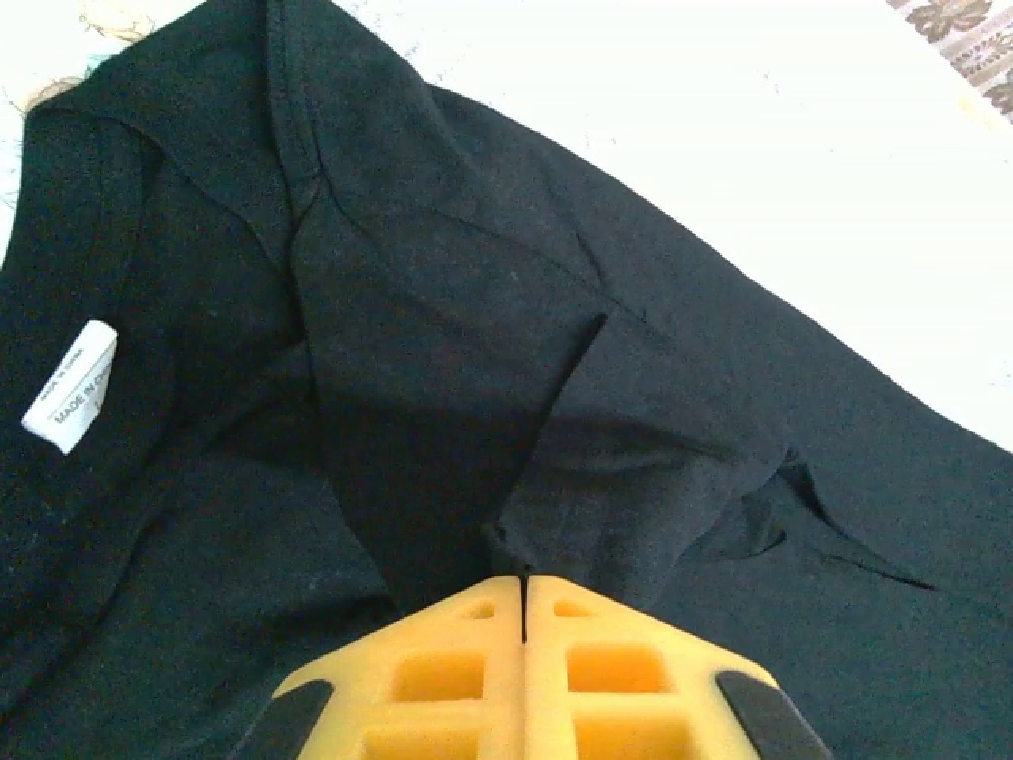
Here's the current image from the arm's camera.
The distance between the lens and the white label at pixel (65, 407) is 17 cm.
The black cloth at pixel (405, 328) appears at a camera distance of 21 cm.
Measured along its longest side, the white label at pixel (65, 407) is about 3 cm.
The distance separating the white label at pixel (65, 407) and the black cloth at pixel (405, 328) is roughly 10 cm.
